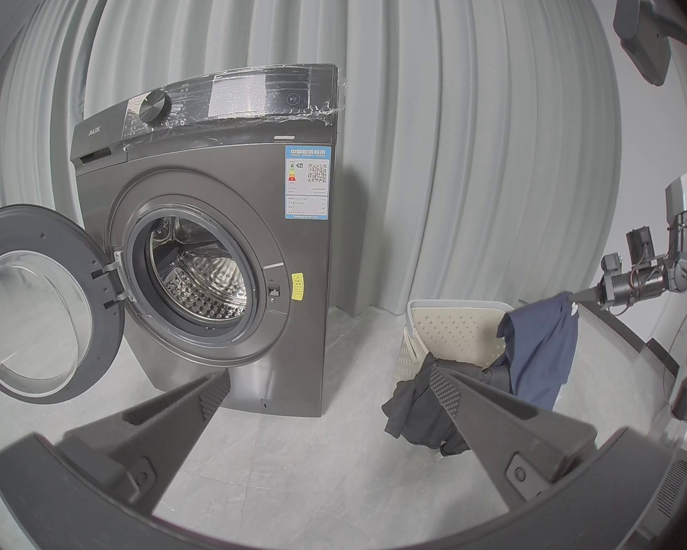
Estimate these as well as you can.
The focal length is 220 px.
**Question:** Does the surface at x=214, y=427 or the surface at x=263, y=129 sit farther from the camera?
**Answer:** That would be the surface at x=214, y=427.

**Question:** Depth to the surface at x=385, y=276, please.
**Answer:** Maybe 1.104 m.

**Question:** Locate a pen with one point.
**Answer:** I don't see any pen in this image.

